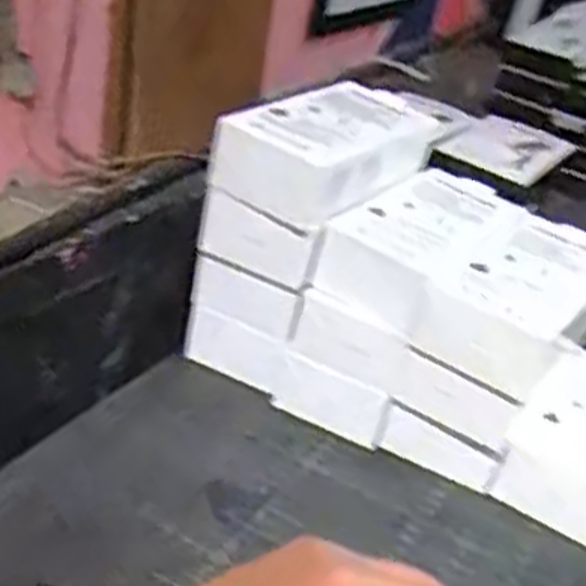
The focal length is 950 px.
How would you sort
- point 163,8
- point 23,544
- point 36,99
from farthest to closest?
point 163,8, point 36,99, point 23,544

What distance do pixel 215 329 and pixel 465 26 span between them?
1.740m

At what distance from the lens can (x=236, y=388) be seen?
0.601 m

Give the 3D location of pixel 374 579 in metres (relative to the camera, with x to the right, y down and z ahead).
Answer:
(0.032, 0.110, 0.359)

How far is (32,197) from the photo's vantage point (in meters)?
1.021

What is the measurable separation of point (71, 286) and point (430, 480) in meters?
0.554

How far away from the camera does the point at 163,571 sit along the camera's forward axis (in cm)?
45.6

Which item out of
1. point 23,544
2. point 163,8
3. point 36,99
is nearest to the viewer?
point 23,544

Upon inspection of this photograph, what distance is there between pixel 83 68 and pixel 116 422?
583 mm

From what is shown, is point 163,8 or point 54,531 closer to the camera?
point 54,531

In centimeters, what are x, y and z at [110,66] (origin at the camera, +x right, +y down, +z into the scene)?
(-20.3, -25.1, 106.1)

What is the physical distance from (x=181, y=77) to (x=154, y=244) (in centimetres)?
23.0

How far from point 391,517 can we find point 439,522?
0.027 metres

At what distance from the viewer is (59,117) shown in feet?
3.393

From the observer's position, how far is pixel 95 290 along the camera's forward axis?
1.036 metres

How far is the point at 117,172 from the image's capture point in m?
1.124

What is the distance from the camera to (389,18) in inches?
69.99

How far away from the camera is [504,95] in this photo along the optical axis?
103.0 centimetres

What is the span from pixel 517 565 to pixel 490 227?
7.83 inches

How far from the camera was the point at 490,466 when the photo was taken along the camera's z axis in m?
0.543

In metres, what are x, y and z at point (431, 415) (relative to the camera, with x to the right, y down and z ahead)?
(0.079, 0.070, 0.539)

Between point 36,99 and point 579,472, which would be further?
point 36,99

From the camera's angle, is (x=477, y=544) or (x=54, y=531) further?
(x=477, y=544)
